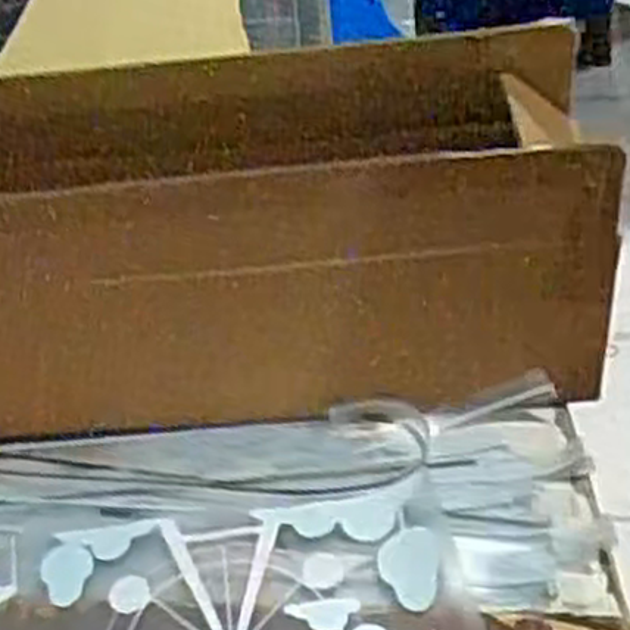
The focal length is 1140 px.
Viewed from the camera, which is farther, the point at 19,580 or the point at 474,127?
the point at 474,127

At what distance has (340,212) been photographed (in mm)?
750

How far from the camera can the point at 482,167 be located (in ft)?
2.37

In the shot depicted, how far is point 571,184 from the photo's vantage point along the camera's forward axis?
74.2 centimetres

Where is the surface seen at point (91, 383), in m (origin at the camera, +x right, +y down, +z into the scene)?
(-0.168, 0.052, 0.850)

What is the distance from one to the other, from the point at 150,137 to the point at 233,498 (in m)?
0.28

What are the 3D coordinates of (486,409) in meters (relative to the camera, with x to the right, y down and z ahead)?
(0.125, 0.070, 0.853)

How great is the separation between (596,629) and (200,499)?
0.883ft

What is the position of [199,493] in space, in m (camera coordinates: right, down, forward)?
(-0.081, 0.125, 0.795)

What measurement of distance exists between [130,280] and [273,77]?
0.614ft

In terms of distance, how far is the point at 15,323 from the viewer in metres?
0.80

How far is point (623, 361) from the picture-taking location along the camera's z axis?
2.06 meters

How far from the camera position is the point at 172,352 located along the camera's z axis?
0.83 meters

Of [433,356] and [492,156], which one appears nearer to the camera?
[492,156]

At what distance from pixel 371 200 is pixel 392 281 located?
73mm

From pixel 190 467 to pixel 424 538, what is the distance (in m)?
0.18

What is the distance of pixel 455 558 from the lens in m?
0.74

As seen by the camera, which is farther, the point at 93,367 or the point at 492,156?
the point at 93,367

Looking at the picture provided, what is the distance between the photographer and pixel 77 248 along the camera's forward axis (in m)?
0.75

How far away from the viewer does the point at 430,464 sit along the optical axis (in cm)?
81.7

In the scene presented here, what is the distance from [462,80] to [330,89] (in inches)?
3.71
